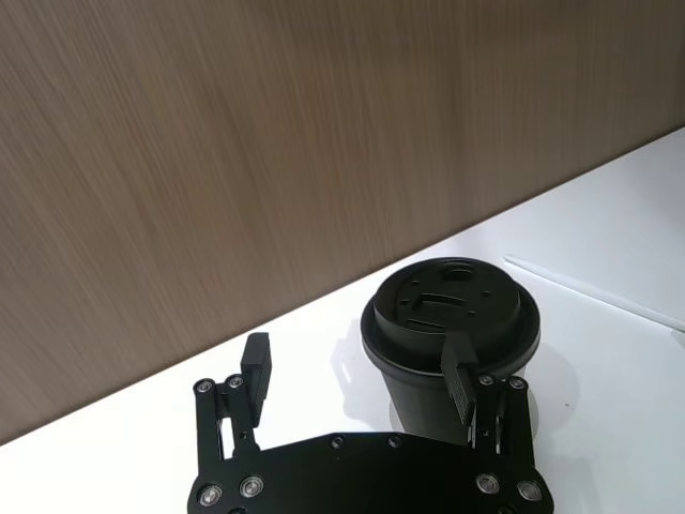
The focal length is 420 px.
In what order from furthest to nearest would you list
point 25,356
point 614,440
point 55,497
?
point 25,356, point 55,497, point 614,440

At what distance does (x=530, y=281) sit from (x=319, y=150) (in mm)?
220

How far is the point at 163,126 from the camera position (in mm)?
308

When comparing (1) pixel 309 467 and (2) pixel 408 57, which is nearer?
(1) pixel 309 467

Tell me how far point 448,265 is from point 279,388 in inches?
6.91

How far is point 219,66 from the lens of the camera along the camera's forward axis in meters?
0.310

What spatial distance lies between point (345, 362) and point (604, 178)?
0.411m

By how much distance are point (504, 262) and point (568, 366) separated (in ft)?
0.449

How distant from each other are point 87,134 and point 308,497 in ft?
0.946

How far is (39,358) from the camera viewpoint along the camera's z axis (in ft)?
1.083

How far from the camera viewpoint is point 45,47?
0.261 meters

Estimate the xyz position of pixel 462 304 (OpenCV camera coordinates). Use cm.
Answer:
(5.8, 2.2, 20.2)

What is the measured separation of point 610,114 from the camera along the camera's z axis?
520mm

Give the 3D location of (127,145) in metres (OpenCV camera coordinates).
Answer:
(-0.154, -0.082, 0.302)

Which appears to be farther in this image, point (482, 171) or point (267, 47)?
point (482, 171)

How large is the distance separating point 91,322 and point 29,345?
0.148ft

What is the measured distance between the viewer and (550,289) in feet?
1.182

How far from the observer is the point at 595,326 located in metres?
0.314

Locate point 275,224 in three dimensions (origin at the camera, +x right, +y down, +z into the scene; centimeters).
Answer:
(-5.9, -3.1, 37.8)

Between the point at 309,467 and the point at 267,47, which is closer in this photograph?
the point at 309,467

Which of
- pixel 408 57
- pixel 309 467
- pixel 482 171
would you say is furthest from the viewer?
pixel 482 171

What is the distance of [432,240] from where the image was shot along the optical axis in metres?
0.469

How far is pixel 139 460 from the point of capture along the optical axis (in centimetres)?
30.2
